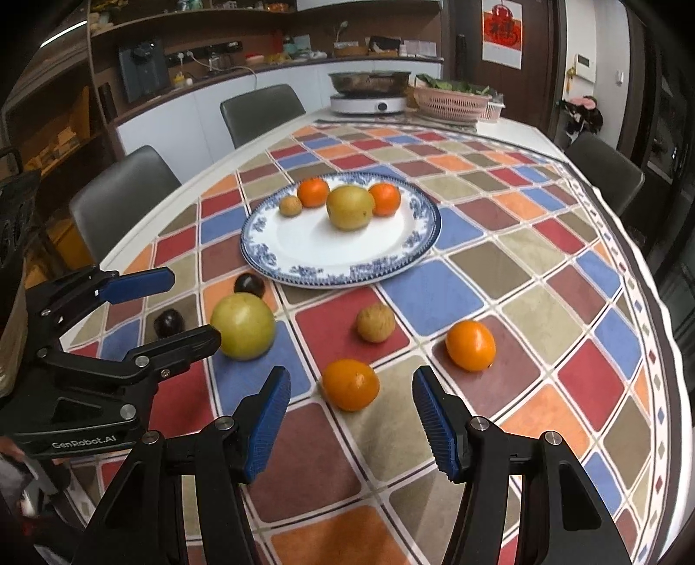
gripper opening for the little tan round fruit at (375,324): 27 millimeters
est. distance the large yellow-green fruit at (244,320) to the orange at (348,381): 78 millimeters
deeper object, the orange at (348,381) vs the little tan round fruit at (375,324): the little tan round fruit
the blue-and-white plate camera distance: 260 millimeters
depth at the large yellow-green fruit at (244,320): 166 millimeters
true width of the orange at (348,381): 33 millimeters
